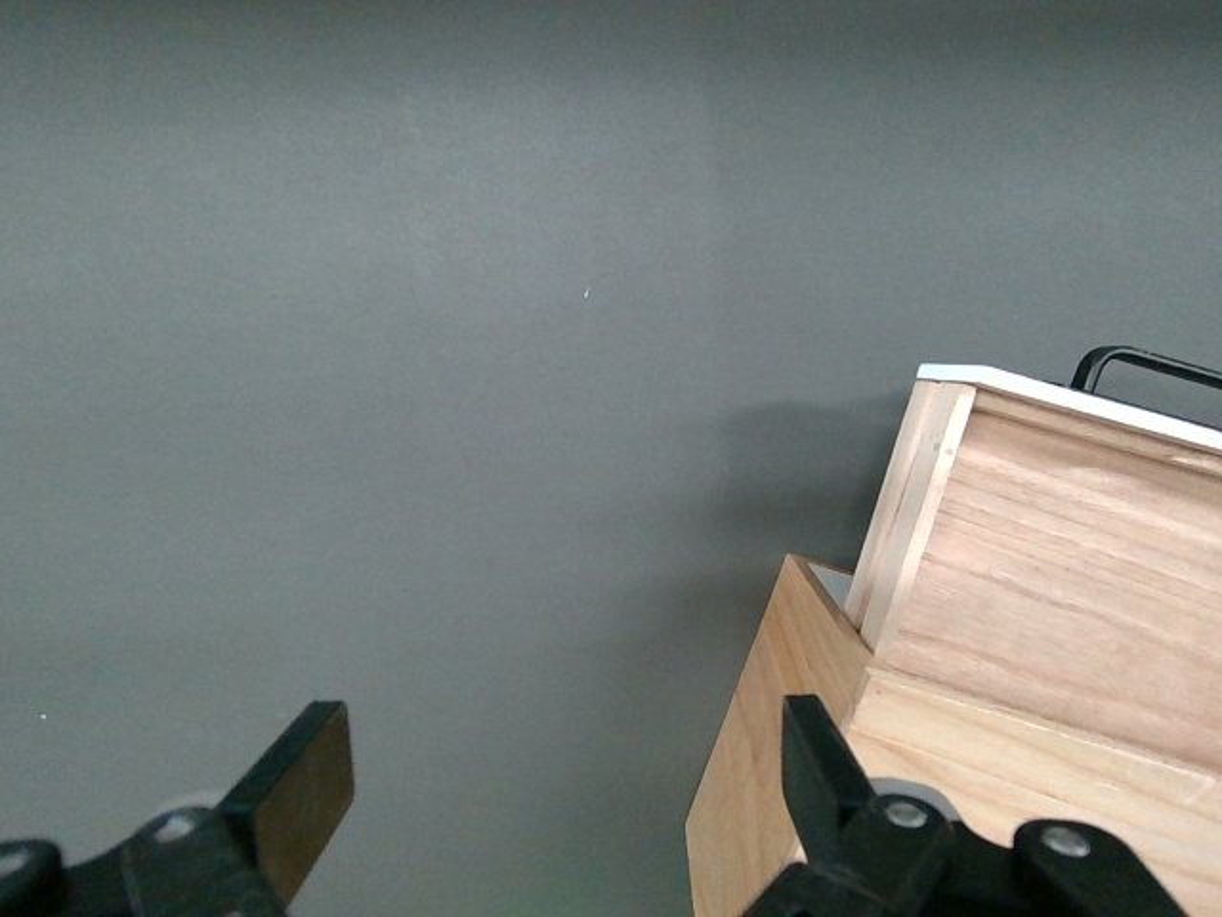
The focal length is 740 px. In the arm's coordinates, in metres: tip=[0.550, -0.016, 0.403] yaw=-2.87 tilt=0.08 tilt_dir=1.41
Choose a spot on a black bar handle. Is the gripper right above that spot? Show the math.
Black bar handle: at (1093, 363)
Going straight down, the gripper lands at: (622, 459)
Gap right in the image ≈ 0.266 m
Gap up in the image ≈ 0.072 m
Image right, in the arm's axes = (cos(yaw), sin(yaw)) = (cos(-2.87), sin(-2.87)) = (-0.963, -0.268)
Image up, in the arm's axes = (-sin(yaw), cos(yaw)) = (0.268, -0.963)
Move = gap right * image right + gap up * image up = 0.266 * (-0.963, -0.268) + 0.072 * (0.268, -0.963) = (-0.237, -0.141) m
Goal = tip + move = (0.550, -0.016) + (-0.237, -0.141) = (0.313, -0.157) m
Distance to move = sqrt((-0.237)^2 + (-0.141)^2) = 0.276 m
Lined up (within 0.02 m)? 0.276 >= 0.02, so no
